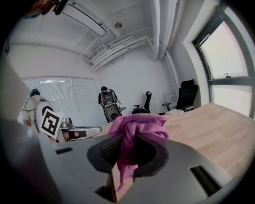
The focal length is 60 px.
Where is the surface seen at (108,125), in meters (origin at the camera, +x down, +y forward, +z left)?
(0.319, 0.788, 0.287)

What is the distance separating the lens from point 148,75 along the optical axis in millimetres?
1950

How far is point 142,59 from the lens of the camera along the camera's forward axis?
191.4cm

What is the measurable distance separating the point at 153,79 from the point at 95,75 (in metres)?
2.589

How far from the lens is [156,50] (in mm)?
1162

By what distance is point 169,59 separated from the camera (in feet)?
4.096

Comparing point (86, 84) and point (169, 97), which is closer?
point (169, 97)

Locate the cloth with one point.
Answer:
(137, 126)

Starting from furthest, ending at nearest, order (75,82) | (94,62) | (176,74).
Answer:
(94,62) > (75,82) > (176,74)

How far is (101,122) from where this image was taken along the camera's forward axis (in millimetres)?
2394

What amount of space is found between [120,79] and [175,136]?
2.419 metres

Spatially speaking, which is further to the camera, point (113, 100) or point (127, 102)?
point (127, 102)

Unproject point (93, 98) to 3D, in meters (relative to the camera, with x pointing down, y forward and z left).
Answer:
(-0.132, 2.322, 1.506)

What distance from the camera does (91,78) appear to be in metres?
2.323

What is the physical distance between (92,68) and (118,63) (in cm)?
117.2

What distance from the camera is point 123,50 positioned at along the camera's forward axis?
1768 millimetres

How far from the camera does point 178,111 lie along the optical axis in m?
0.966

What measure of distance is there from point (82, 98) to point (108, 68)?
170.0 centimetres
